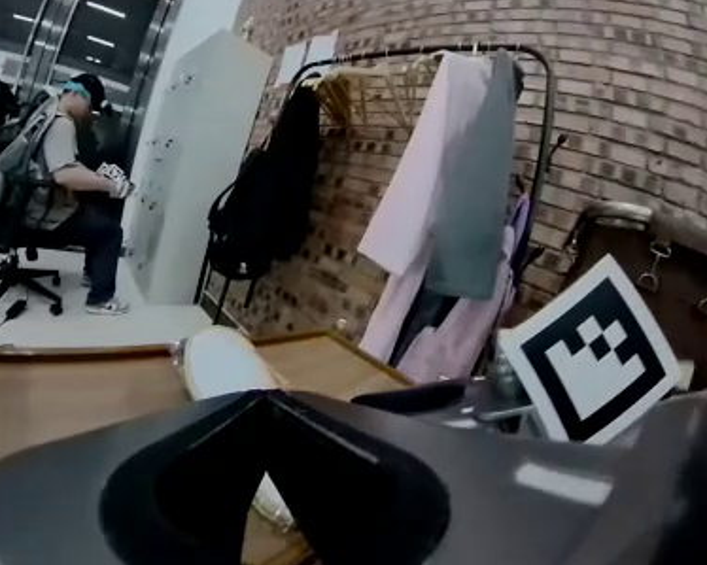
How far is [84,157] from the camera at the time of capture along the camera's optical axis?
150.5 cm

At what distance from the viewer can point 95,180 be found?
909mm

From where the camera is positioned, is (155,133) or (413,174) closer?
(413,174)

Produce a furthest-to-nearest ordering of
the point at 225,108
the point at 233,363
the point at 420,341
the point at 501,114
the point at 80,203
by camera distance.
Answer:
the point at 225,108, the point at 80,203, the point at 420,341, the point at 501,114, the point at 233,363

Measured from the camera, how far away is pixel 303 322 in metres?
1.363

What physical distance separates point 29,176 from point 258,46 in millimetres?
1832

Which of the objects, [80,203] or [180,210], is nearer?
[80,203]

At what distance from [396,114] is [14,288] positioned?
2210mm

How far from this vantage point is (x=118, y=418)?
200mm

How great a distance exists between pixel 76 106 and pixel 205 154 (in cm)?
77.4

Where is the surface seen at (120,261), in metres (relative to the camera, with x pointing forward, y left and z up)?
(1.820, 1.891, 0.145)

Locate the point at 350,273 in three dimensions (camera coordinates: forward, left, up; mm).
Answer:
(1234, 10, 40)

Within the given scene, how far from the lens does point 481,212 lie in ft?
1.682

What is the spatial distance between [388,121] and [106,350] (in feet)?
4.105

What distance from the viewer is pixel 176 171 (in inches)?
53.77

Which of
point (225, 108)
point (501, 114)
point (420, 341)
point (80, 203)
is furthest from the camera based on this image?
point (225, 108)

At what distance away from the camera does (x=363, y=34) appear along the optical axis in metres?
1.170

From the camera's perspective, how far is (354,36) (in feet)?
3.943

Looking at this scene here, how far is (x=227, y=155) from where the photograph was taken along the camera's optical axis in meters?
1.541

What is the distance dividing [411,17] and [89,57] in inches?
94.53

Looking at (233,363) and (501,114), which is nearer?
(233,363)

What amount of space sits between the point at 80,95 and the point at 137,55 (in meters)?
1.403

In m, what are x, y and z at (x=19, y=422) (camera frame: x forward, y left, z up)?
(0.124, 0.266, -0.135)
